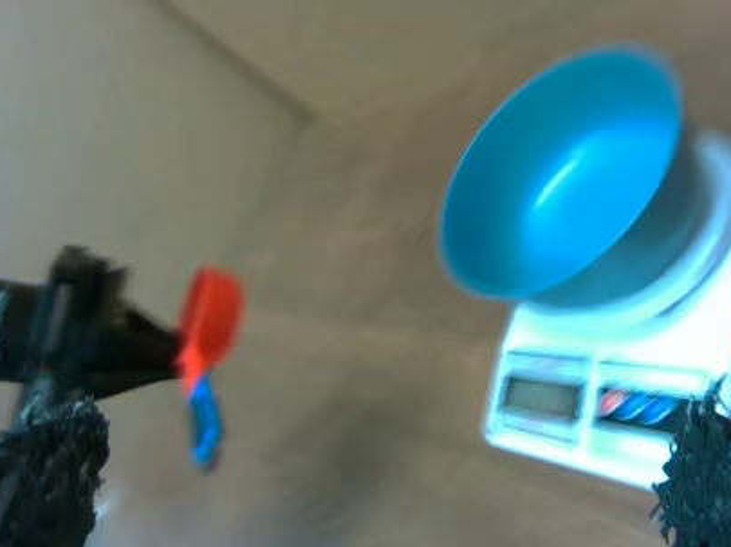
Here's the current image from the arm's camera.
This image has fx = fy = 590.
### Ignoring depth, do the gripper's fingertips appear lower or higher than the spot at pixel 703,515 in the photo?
Higher.

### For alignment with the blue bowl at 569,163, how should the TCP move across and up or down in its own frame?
4.7 in right / 2.5 in down.

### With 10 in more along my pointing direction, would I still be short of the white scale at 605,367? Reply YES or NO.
NO.

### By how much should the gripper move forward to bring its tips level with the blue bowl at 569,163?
Approximately 12.6 in.

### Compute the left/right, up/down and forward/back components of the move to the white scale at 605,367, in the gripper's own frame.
4.8 in right / 5.8 in down / 8.0 in forward.

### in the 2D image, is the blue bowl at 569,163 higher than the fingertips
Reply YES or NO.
YES.

